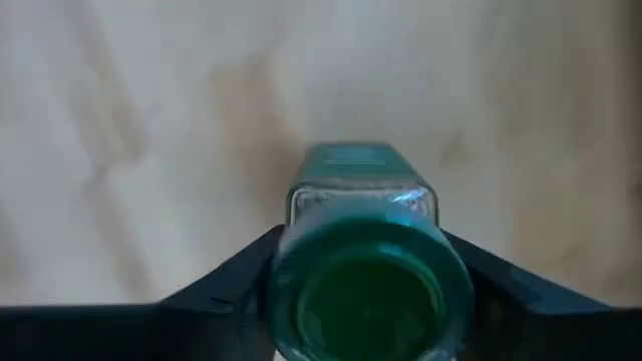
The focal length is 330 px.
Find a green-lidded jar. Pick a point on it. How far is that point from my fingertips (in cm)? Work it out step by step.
Where the fingertips would meet: at (358, 236), depth ~ 10.9 cm
Green-lidded jar: at (371, 287), depth ~ 6.5 cm
Forward = object depth - fingertip depth = 6.5 - 10.9 = -4.4 cm
Right of the fingertips ~ -0.2 cm
Down from the fingertips ~ 0.3 cm
Distance = sqrt(forward**2 + right**2 + down**2) = sqrt((-4.4)**2 + (-0.2)**2 + 0.3**2) = 4.4 cm
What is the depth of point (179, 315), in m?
0.040
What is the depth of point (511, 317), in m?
0.061
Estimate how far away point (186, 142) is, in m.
0.167
